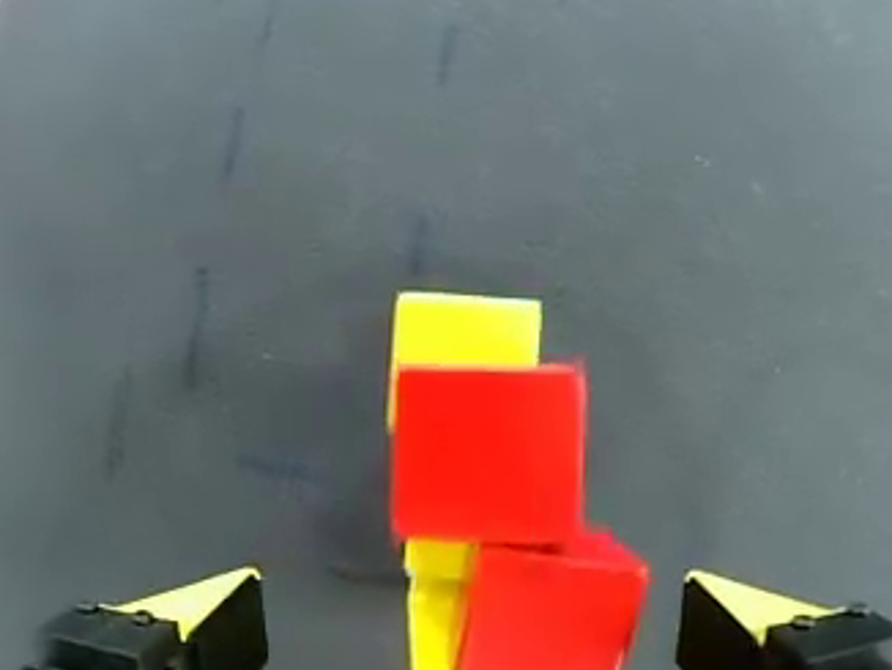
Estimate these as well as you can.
Looking at the red cube at 488,438, how wide is it? (Unit: centimeters) Round it. Write numbers in words.
Answer: three centimetres
Say which is more distant from the camera: the red cube at 488,438 or the placed yellow cube at 439,329.
Answer: the placed yellow cube
